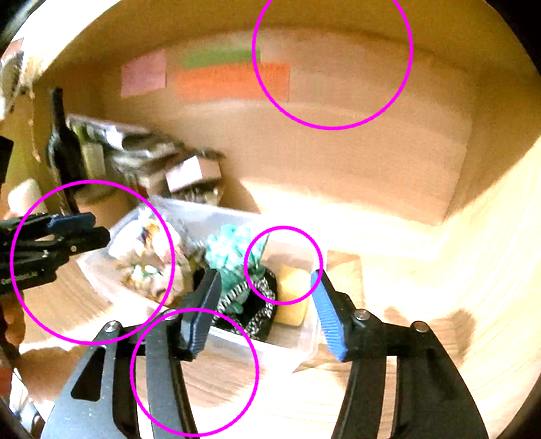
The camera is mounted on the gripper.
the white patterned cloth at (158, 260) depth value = 0.199 m.
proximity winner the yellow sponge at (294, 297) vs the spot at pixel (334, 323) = The spot at pixel (334, 323).
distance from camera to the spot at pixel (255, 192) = 0.380 m.
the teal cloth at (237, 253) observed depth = 0.200 m.
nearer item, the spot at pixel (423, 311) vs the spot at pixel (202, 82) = The spot at pixel (423, 311).
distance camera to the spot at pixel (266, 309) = 0.185 m.
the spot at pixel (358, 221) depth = 0.349 m.
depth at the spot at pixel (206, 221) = 0.285 m.
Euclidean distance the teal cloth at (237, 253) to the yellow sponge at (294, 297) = 0.078 m.
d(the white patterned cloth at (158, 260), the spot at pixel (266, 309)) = 0.122 m.
